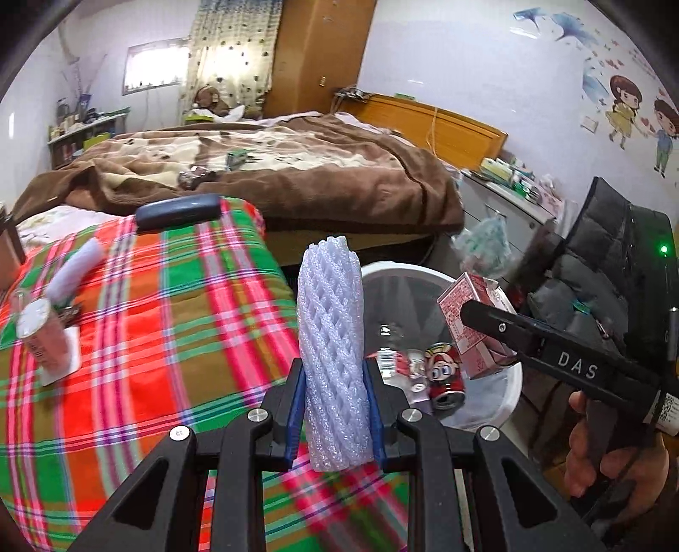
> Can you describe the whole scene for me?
This is a bedroom with a table covered in a bright plaid cloth, a white bin holding cans and a bottle, and a bed with a brown blanket. In front, a gripper holds a white foam mesh sleeve, while a hand holds another gripper marked DAS that grips a small red and white box. Cartoon figures decorate the wall behind, and a patterned curtain hangs by a window.
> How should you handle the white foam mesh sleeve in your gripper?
Grip it gently; it's soft.
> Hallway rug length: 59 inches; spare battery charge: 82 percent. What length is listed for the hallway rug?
The hallway rug is listed as 59 inches long.
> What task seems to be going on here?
Putting items into a bin.
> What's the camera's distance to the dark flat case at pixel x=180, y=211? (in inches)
From where the picture was taken, the dark flat case at pixel x=180, y=211 is about 12.8 inches away.
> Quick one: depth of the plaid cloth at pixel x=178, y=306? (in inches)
By my estimate, the plaid cloth at pixel x=178, y=306 is 8.9 inches from the camera.
